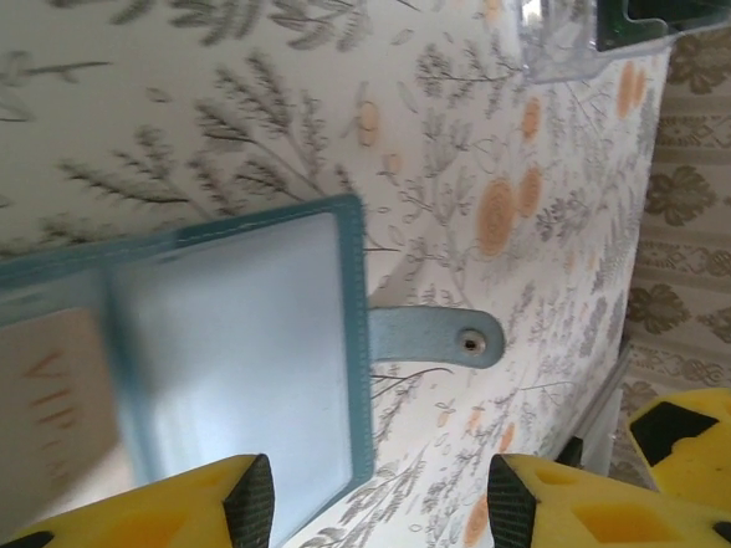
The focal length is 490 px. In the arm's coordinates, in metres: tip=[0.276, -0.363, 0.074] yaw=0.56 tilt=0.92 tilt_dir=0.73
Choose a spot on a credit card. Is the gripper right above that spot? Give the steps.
Credit card: pixel (45, 403)
Where the gripper would land: (230, 401)
Gap right in the image: about -0.040 m
Gap up in the image: about 0.019 m
Image right, in the arm's axes = (cos(yaw), sin(yaw)) = (cos(0.56), sin(0.56)) = (0.847, 0.531)
Image up, in the arm's axes = (-sin(yaw), cos(yaw)) = (-0.531, 0.847)
Move = gap right * image right + gap up * image up = -0.040 * (0.847, 0.531) + 0.019 * (-0.531, 0.847) = (-0.044, -0.005) m
Goal = tip + move = (0.276, -0.363) + (-0.044, -0.005) = (0.232, -0.368) m
Length of the move = sqrt((-0.044)^2 + (-0.005)^2) = 0.044 m
Lined up (within 0.02 m)? 0.044 >= 0.02, so no
